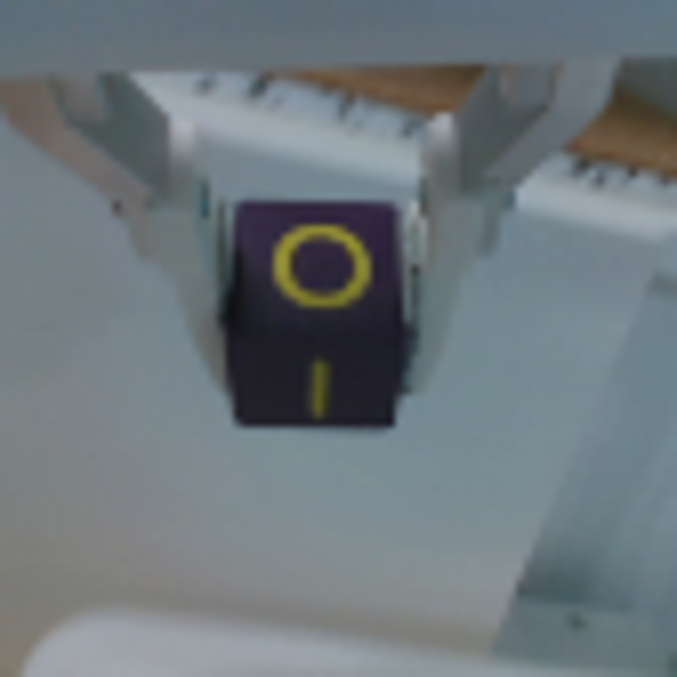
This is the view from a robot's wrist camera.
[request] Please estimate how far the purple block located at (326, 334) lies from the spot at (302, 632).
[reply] About 20.6 cm.
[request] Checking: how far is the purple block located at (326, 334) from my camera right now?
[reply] About 16.1 cm.
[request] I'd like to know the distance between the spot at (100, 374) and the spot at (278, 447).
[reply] About 6.5 cm.
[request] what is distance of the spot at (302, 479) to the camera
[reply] About 30.3 cm.
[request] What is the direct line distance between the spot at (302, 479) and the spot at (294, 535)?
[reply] About 2.5 cm.
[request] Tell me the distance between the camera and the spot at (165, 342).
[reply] About 27.6 cm.
